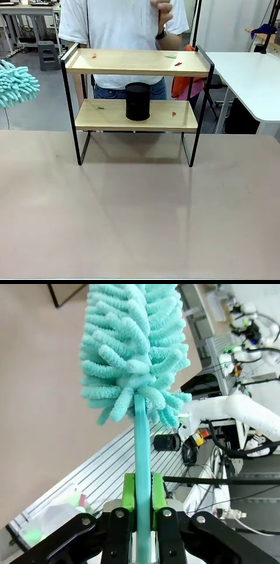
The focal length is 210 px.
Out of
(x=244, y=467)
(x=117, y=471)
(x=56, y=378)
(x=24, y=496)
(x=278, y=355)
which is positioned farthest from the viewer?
(x=244, y=467)

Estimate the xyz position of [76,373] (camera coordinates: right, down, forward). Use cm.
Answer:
(-15.7, -12.5, 49.6)

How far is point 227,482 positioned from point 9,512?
0.639 m

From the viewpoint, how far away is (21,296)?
37.3 centimetres

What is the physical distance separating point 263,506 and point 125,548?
3366 mm

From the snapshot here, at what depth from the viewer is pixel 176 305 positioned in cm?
13.9

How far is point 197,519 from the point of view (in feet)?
0.323

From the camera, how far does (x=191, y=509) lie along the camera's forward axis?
0.984 m

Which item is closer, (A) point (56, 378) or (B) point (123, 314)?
(B) point (123, 314)

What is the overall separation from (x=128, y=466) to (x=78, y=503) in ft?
0.879

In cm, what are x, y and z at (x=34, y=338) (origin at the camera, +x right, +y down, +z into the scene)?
(-23.5, -19.3, 40.8)

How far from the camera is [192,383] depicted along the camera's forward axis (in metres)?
2.673

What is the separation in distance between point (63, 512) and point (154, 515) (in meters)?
0.524

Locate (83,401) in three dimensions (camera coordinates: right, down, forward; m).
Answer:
(-0.140, -0.056, 0.507)

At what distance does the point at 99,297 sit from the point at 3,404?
0.329 metres

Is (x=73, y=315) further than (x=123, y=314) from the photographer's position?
Yes

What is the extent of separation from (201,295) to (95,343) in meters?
1.971

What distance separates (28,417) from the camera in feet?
1.291

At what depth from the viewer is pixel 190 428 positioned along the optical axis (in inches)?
42.47

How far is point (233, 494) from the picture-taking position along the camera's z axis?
3141mm

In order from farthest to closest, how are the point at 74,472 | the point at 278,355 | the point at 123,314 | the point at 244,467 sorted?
the point at 244,467 → the point at 278,355 → the point at 74,472 → the point at 123,314

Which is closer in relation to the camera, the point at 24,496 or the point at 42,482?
the point at 24,496

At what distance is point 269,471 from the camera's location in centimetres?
326.2
